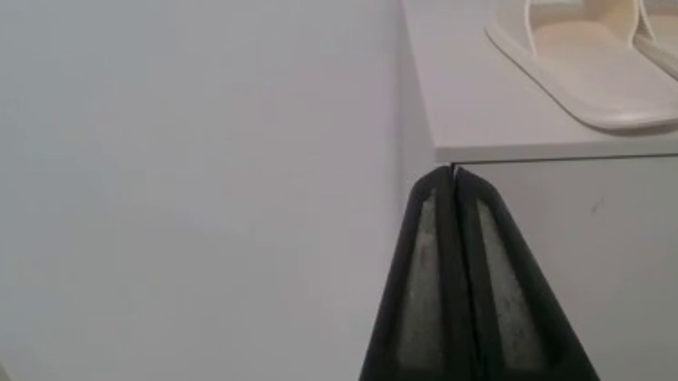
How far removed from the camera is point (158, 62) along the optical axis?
1.782ft

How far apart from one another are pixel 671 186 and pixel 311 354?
52.6 cm

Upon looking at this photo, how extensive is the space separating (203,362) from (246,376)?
5.7cm

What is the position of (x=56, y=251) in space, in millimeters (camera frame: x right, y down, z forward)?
(-291, 65, 651)

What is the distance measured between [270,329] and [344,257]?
14.0cm

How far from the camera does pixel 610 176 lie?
291mm

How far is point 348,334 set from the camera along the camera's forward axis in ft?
2.346

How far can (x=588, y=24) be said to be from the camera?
36.9 centimetres

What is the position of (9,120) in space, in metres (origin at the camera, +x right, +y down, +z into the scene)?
(-0.296, -0.063, 0.575)

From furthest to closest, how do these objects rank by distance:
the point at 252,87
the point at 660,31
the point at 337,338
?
the point at 337,338 > the point at 252,87 > the point at 660,31

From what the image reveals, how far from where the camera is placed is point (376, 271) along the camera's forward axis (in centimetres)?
65.7

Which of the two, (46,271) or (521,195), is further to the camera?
(46,271)

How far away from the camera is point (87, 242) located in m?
0.645

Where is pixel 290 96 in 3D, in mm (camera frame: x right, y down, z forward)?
(-43, -86, 556)

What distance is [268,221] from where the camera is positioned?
24.64 inches

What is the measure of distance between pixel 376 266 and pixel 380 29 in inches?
10.19

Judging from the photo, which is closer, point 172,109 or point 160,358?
point 172,109

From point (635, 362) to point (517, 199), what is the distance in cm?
17.5

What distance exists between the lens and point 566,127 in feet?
0.950

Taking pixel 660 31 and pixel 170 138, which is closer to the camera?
pixel 660 31

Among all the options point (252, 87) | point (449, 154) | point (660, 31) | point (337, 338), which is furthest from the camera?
point (337, 338)

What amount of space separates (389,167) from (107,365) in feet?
1.423

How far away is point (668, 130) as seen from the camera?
286 millimetres
